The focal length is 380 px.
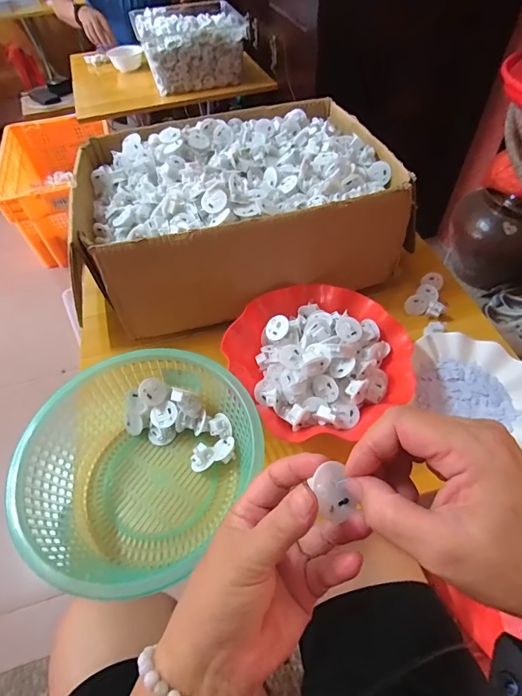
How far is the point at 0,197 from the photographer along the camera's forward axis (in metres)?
1.24

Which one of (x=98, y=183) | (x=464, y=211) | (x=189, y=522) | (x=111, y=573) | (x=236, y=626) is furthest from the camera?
(x=464, y=211)

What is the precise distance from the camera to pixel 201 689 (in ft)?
0.64

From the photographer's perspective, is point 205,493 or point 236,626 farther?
point 205,493

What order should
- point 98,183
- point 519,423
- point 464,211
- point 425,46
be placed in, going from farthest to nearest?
1. point 425,46
2. point 464,211
3. point 98,183
4. point 519,423

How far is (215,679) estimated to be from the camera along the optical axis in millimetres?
198

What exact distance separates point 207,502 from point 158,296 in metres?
0.26

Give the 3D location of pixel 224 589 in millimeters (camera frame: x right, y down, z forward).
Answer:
(-20, 129, 203)

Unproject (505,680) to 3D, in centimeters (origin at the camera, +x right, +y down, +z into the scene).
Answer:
(13.4, 18.3, 20.8)

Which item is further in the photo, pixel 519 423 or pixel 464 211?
pixel 464 211

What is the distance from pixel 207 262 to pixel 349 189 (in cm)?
21.7

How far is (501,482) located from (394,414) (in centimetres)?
5.3

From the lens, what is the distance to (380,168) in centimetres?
54.6

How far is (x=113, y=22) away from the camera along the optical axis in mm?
1470

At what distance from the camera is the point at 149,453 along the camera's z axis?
1.488 ft

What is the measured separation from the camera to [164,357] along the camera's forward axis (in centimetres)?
44.3

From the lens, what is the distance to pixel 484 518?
0.17 meters

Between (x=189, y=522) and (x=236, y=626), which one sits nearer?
(x=236, y=626)

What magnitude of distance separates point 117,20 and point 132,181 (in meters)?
1.41

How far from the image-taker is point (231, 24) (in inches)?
42.39

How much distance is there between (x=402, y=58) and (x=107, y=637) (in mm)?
1738

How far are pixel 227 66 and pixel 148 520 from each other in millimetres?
1248

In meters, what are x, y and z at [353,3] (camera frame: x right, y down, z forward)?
(0.317, -1.183, 1.300)
